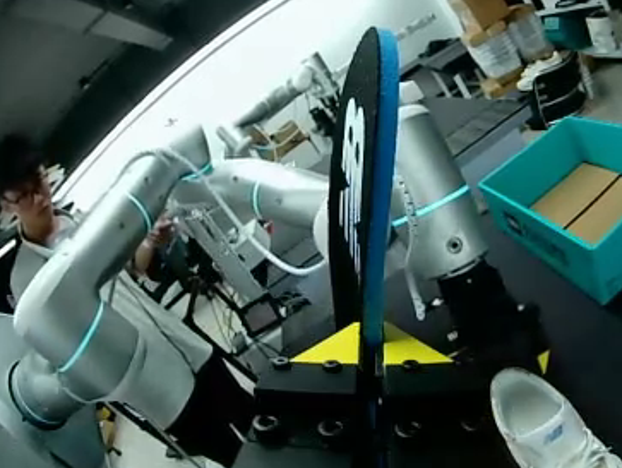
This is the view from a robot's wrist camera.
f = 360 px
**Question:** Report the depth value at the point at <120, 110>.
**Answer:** roughly 441.2 centimetres

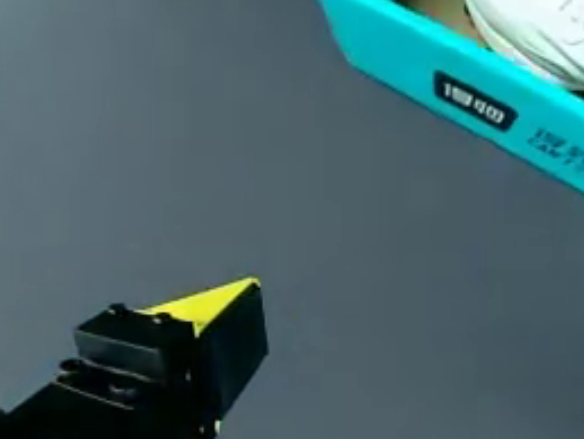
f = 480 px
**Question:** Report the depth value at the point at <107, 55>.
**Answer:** roughly 44.1 centimetres

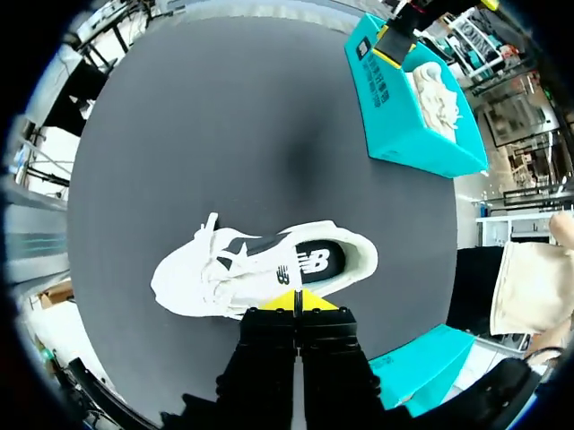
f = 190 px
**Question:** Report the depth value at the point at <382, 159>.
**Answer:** roughly 33.1 centimetres

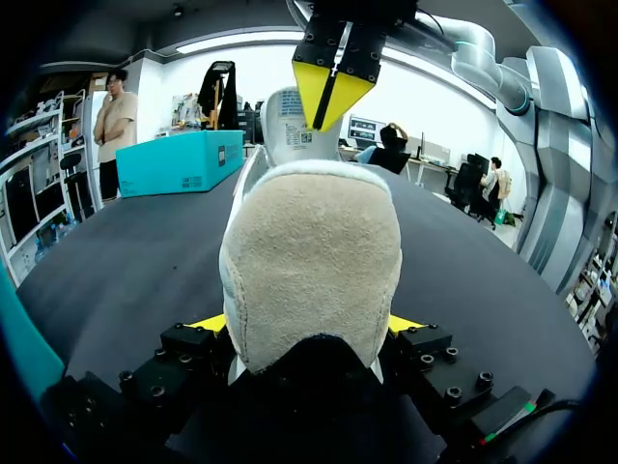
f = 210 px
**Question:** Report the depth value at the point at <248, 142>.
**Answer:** roughly 246.6 centimetres

